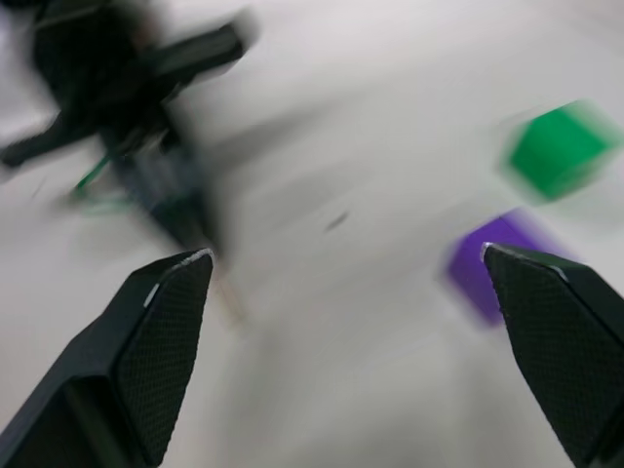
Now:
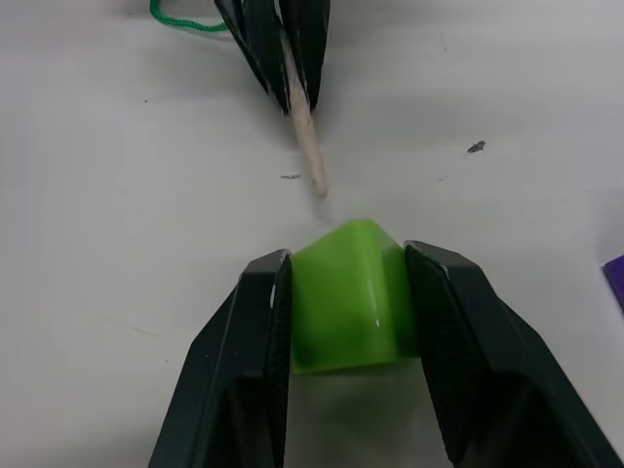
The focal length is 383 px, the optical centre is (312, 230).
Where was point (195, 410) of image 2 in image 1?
on the gripper
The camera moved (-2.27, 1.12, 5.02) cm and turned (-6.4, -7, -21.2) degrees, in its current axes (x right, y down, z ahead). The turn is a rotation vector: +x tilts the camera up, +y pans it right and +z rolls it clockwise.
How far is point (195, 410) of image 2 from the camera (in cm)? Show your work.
In image 1: it moves with the camera, so can't triangulate
Depth by eye ≈ 5.6 cm
